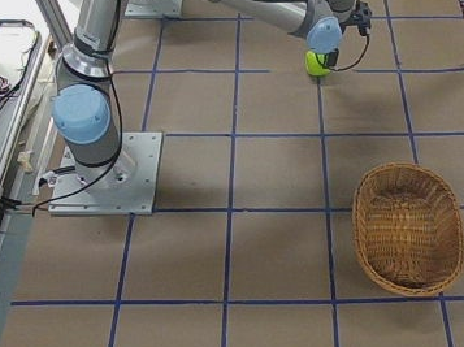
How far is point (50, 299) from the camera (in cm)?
106.2
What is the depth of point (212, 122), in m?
1.321
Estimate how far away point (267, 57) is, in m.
1.449
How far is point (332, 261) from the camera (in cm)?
110.7
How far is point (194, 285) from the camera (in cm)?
108.2
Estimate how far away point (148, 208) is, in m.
1.181
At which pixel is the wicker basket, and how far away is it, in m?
(408, 228), 1.128 m
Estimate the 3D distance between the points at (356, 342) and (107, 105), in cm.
74.1
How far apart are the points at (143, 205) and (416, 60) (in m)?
0.912
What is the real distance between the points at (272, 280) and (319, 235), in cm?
16.0
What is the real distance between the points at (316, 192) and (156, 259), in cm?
42.1
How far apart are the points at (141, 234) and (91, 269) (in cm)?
13.7
